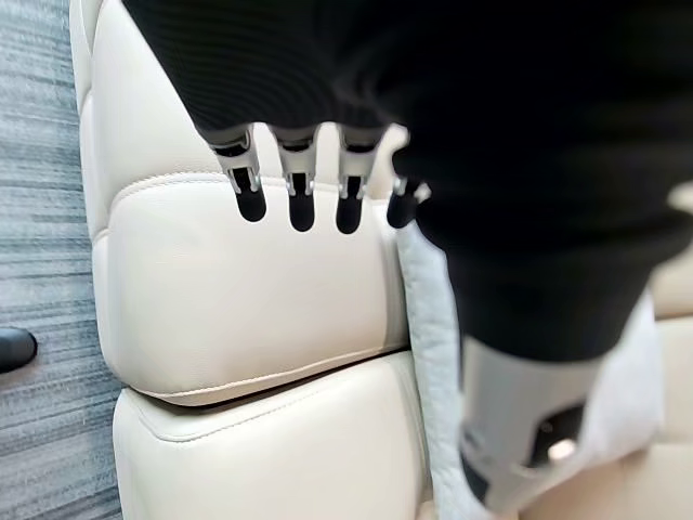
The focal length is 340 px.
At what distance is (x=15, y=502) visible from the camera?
47.0cm

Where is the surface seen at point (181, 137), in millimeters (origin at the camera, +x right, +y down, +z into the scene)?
(-155, -129, 307)

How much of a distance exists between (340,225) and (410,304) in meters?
0.282

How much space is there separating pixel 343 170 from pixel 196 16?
0.303 ft

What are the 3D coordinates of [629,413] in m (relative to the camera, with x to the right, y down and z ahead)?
(0.383, 0.185, 0.473)

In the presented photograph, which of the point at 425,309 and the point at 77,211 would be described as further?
the point at 77,211

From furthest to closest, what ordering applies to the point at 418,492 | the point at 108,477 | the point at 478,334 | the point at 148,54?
the point at 108,477 → the point at 418,492 → the point at 148,54 → the point at 478,334

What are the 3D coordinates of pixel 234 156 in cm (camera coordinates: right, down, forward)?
(-4.5, -4.7, 12.9)

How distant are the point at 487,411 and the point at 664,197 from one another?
50mm

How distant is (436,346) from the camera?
0.419 metres

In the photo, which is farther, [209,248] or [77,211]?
[77,211]

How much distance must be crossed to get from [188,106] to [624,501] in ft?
2.766

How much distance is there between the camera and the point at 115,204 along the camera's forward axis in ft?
0.962

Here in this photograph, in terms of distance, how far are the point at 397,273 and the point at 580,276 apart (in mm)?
438

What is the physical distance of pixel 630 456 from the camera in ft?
1.935

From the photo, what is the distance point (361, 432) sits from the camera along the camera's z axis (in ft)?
1.318

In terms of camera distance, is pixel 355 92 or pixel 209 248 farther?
pixel 209 248

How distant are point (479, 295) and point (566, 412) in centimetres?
3.0

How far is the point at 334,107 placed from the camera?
0.260 ft

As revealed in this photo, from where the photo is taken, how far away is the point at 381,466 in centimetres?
41.5

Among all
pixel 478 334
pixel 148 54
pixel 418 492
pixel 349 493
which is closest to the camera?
pixel 478 334

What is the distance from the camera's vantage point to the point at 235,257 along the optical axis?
322 mm

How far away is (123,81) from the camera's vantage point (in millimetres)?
302
